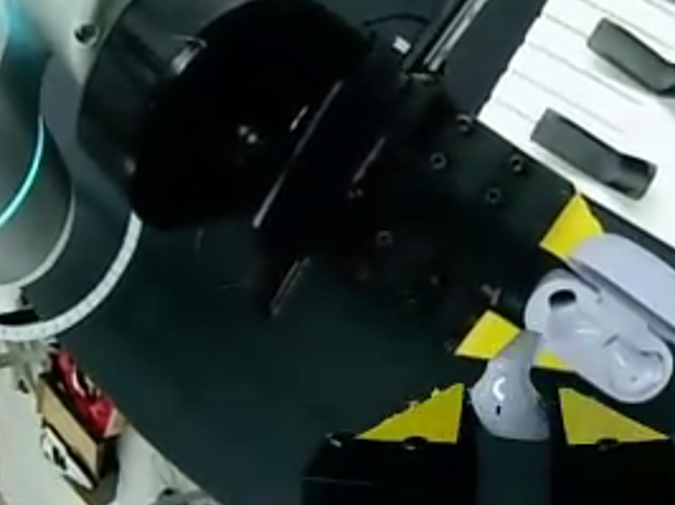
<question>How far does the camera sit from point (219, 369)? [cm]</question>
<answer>40.9</answer>
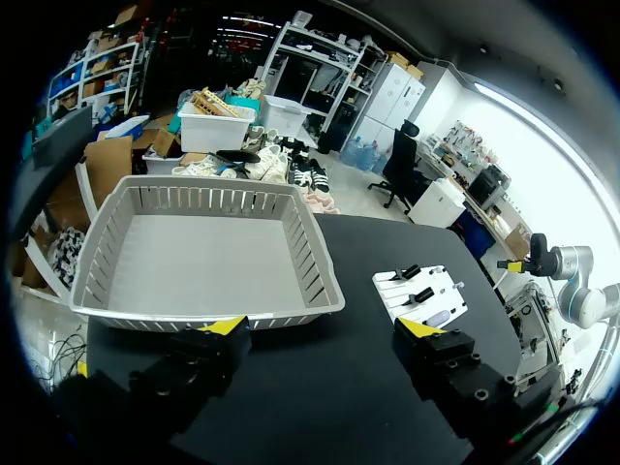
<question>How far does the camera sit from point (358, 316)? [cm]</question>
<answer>32.4</answer>
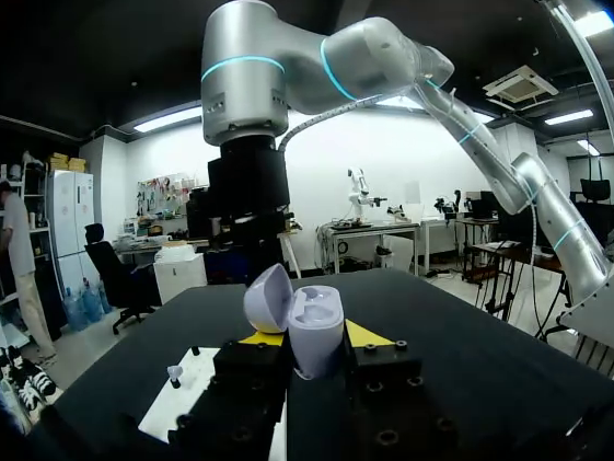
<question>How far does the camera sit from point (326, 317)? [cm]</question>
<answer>10.0</answer>
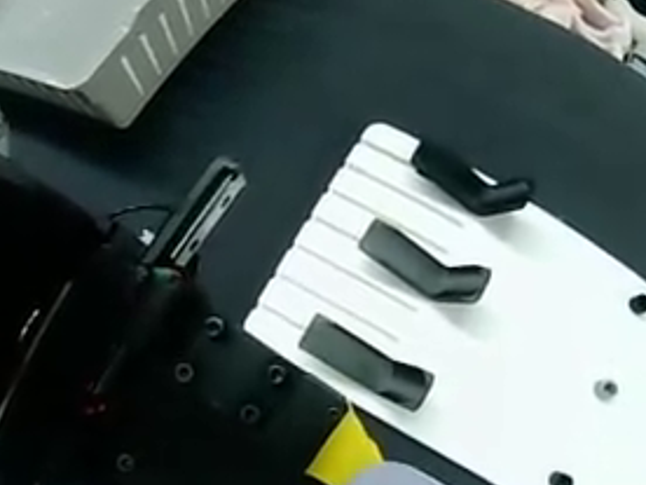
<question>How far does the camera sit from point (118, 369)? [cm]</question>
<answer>12.0</answer>
